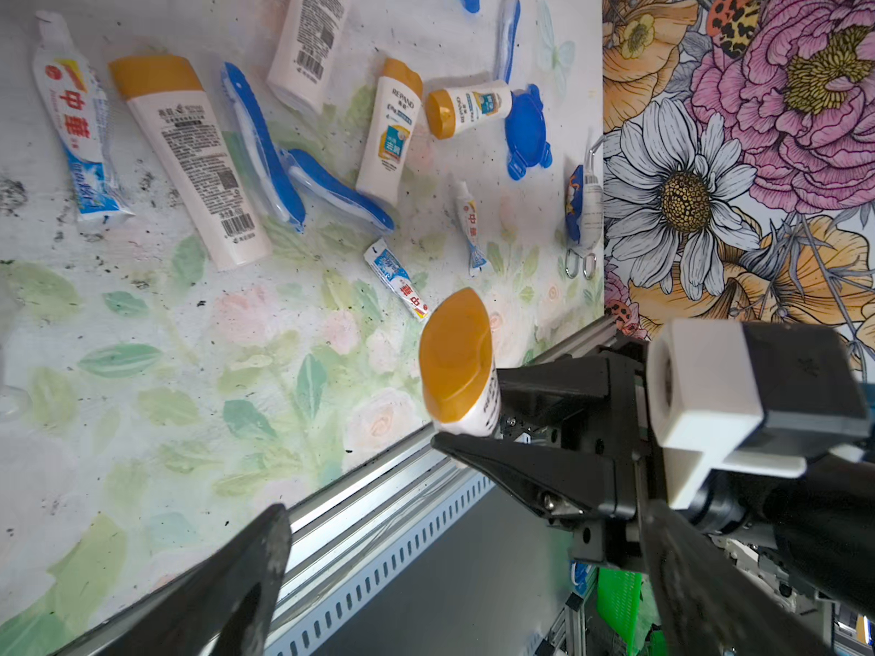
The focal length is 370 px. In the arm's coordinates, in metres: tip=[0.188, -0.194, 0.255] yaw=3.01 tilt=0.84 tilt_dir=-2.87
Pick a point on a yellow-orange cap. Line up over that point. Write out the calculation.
Yellow-orange cap: at (145, 74)
Spot straight below the gripper: (223, 350)
Offset right in the image ≈ -0.026 m
Offset up in the image ≈ 0.160 m
Image right, in the arm's axes = (cos(yaw), sin(yaw)) = (cos(3.01), sin(3.01)) = (-0.991, 0.131)
Image up, in the arm's axes = (-sin(yaw), cos(yaw)) = (-0.131, -0.991)
Move = offset right * image right + offset up * image up = -0.026 * (-0.991, 0.131) + 0.160 * (-0.131, -0.991) = (0.005, -0.162) m
Target = tip + move = (0.188, -0.194) + (0.005, -0.162) = (0.193, -0.356) m
Distance to move = sqrt(0.005^2 + (-0.162)^2) = 0.162 m
Lined up before the move (within 0.02 m)? 0.162 >= 0.02, so no
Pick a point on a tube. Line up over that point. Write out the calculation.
Tube: at (455, 107)
Spot straight below the gripper: (223, 350)
Offset right in the image ≈ 0.221 m
Offset up in the image ≈ 0.202 m
Image right, in the arm's axes = (cos(yaw), sin(yaw)) = (cos(3.01), sin(3.01)) = (-0.991, 0.131)
Image up, in the arm's axes = (-sin(yaw), cos(yaw)) = (-0.131, -0.991)
Move = offset right * image right + offset up * image up = 0.221 * (-0.991, 0.131) + 0.202 * (-0.131, -0.991) = (-0.245, -0.171) m
Target = tip + move = (0.188, -0.194) + (-0.245, -0.171) = (-0.057, -0.365) m
Distance to move = sqrt((-0.245)^2 + (-0.171)^2) = 0.299 m
Lined up before the move (within 0.02 m)? 0.299 >= 0.02, so no
